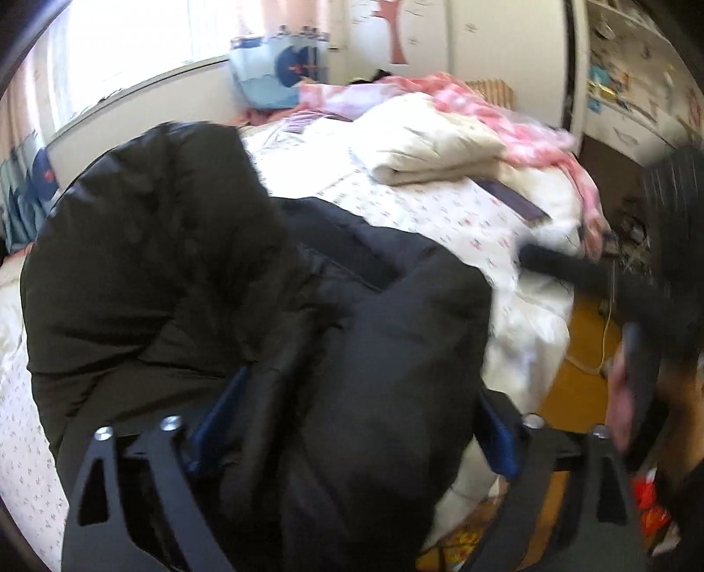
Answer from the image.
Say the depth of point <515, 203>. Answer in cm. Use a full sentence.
In this image, the depth of point <515, 203> is roughly 42.6 centimetres.
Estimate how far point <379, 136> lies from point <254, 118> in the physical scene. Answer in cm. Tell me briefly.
Straight-line distance, point <254, 118> to point <379, 136>: 89.2 centimetres.
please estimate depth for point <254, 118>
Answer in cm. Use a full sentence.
From where the picture was taken, point <254, 118> is about 101.0 centimetres away.
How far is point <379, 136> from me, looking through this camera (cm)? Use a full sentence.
Measured from the camera, point <379, 136> is 48.0 centimetres away.
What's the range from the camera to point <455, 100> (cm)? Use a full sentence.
Along the camera's viewing axis, point <455, 100> is 60.2 centimetres out.
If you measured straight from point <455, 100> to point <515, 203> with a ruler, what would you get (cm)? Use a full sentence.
Point <455, 100> and point <515, 203> sit about 43.2 centimetres from each other.
